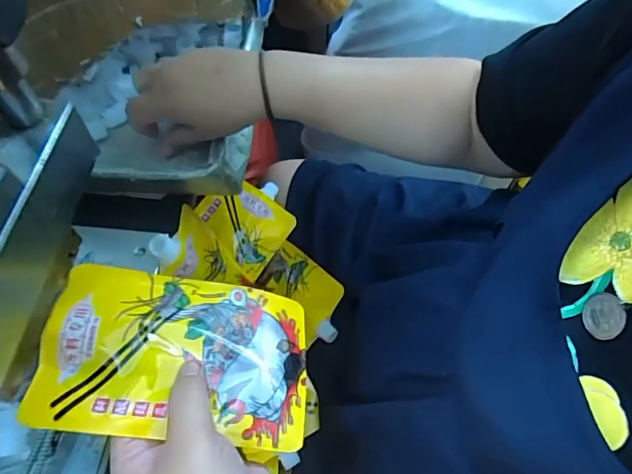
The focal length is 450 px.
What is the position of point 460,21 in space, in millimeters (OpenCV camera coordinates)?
(252, -375, 758)

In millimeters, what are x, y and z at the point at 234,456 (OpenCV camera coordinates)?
(-49, 131, 271)

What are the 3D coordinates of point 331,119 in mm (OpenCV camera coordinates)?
(14, -105, 397)

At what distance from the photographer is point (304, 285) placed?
55.9cm

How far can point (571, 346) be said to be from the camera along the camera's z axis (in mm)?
250

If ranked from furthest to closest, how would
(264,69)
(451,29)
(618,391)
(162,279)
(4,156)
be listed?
1. (451,29)
2. (264,69)
3. (162,279)
4. (4,156)
5. (618,391)

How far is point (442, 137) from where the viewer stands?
0.41 metres

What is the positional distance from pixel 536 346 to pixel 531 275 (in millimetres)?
42

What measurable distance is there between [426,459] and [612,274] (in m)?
0.17

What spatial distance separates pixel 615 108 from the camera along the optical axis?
248 mm

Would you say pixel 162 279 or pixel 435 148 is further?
pixel 435 148

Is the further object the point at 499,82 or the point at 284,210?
the point at 284,210

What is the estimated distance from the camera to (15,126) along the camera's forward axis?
244 mm

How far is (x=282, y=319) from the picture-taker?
13.79 inches

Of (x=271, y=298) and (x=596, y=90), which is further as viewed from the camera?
(x=271, y=298)

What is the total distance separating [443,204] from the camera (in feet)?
1.81

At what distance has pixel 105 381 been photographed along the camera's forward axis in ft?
0.98

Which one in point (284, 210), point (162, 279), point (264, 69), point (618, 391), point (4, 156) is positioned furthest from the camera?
point (284, 210)

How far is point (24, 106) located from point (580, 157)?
317 mm

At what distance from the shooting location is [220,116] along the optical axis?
38.0cm

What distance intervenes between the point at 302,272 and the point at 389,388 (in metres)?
0.23

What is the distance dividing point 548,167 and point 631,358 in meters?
0.13

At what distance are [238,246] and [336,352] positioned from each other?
0.18m
